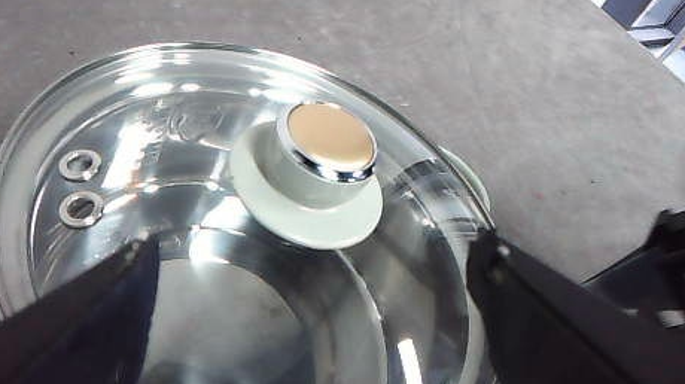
1. i want the knob at (x=320, y=152) where the lid at (x=233, y=252) is. how far left/right, up/down and forward/back in camera terms?
A. right: 52 millimetres; down: 68 millimetres; forward: 151 millimetres
B. right: 52 millimetres; up: 68 millimetres; forward: 151 millimetres
C. left: 52 millimetres; down: 68 millimetres; forward: 151 millimetres
D. left: 52 millimetres; up: 68 millimetres; forward: 151 millimetres
C
2. Is the knob wider than a width of 30 millimetres?
A. Yes
B. No
A
